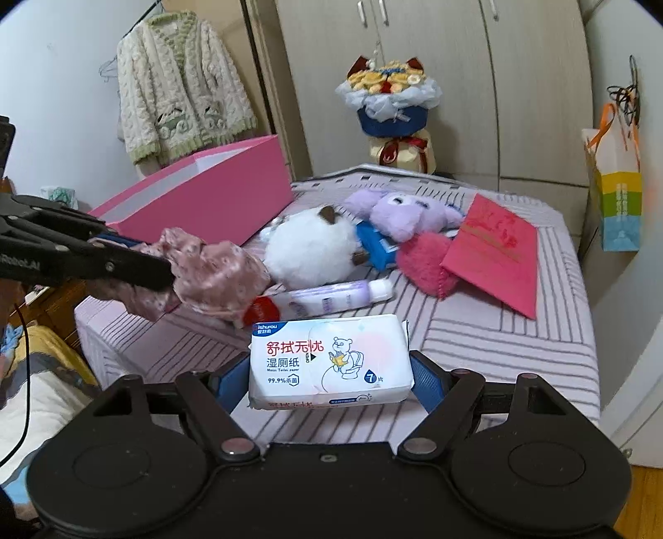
From where the picture was taken, point 120,364 is about 0.240 m away.
The distance between the camera and point 253,142 comes out to 0.443 m.
For point 265,379 versus point 173,368, closer to the camera is point 265,379.
Point 140,393 has a depth from the camera of 0.076 m.
Point 94,364 is at a depth of 0.351 m.
From the lens, point 215,304 is about 0.173 m away.
